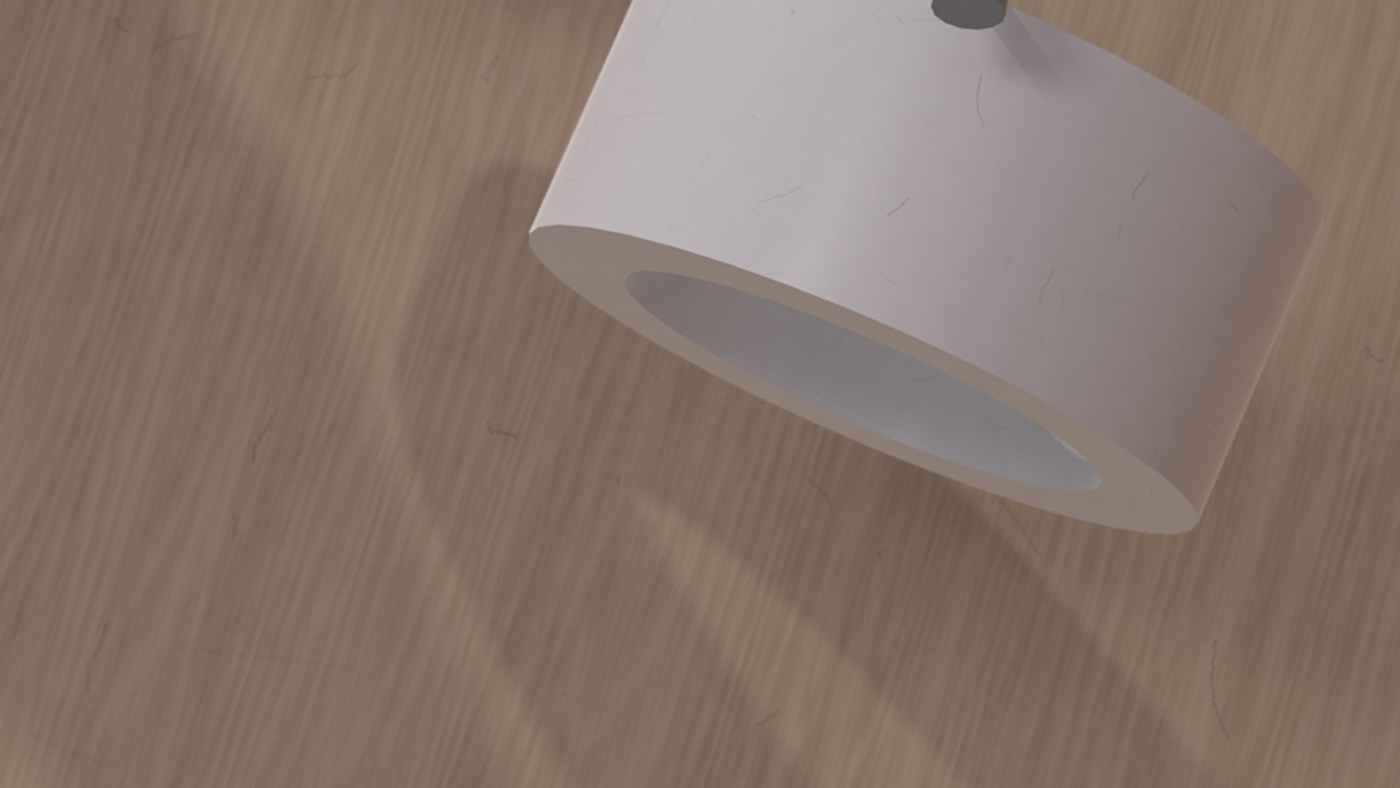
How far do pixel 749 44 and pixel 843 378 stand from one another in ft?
0.291

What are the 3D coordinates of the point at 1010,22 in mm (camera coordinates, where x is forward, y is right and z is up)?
(801, 43, 51)

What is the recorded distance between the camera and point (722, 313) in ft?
2.878

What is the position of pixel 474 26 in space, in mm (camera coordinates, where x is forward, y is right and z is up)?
(1003, -39, 64)

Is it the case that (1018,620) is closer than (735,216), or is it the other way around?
(735,216)

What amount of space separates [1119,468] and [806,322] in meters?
0.077

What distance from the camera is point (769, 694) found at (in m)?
0.971

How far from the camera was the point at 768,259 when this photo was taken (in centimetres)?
79.8

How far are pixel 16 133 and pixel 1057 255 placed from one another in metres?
0.270

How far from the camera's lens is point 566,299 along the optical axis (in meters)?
0.990

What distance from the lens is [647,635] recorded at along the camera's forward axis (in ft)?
3.202

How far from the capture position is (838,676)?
97.1cm

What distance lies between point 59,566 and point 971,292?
0.248 m

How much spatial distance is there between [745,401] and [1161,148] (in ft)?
0.621

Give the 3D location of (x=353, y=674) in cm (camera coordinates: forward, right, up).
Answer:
(98.1, -5.9, -4.8)

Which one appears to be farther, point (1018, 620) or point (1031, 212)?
point (1018, 620)

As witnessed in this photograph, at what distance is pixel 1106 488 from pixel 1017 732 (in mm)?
127

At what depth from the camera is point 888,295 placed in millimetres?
794

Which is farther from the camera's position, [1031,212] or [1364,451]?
[1364,451]

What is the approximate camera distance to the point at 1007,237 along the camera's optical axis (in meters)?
0.797

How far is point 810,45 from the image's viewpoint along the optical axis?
0.806 meters
